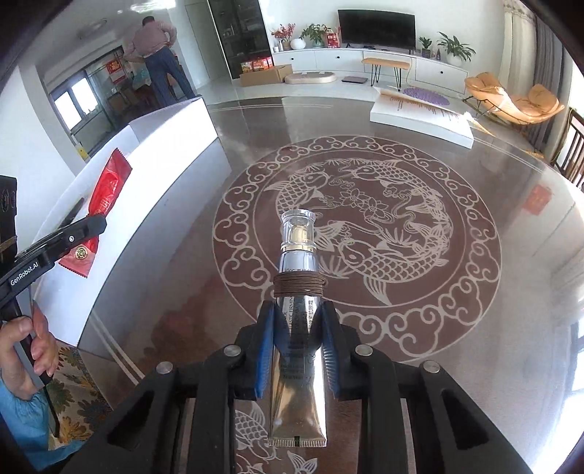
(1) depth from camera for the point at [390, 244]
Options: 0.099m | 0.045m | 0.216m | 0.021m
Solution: 0.216m
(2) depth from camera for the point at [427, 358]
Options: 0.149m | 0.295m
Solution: 0.149m
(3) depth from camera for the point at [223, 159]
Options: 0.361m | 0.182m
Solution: 0.361m
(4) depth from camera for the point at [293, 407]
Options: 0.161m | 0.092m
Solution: 0.092m
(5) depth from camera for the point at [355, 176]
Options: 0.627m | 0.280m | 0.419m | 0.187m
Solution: 0.280m
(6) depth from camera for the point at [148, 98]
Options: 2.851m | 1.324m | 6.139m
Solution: 2.851m
